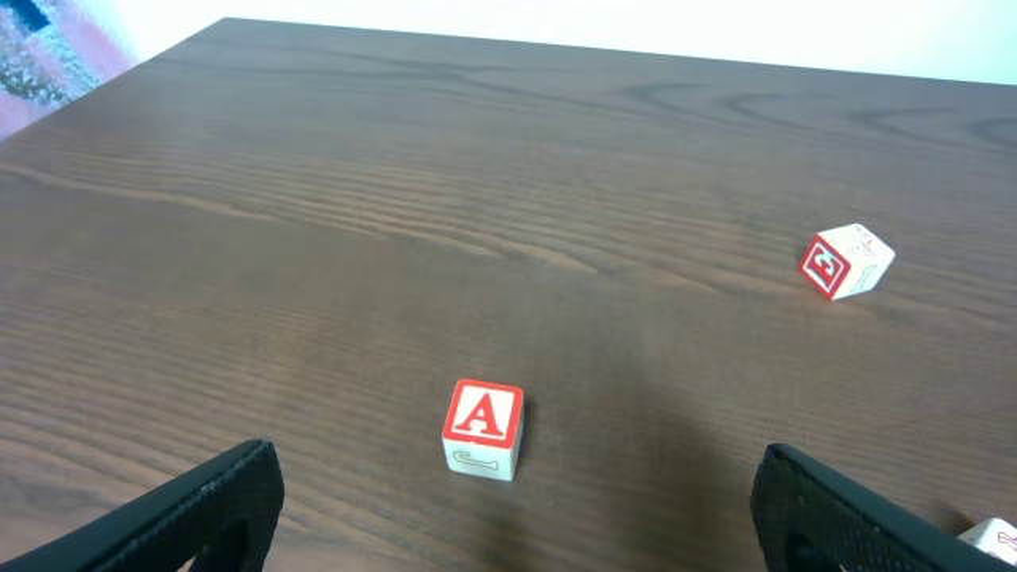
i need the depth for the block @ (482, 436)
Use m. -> ~0.212 meters
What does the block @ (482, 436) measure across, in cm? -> ~3.2 centimeters
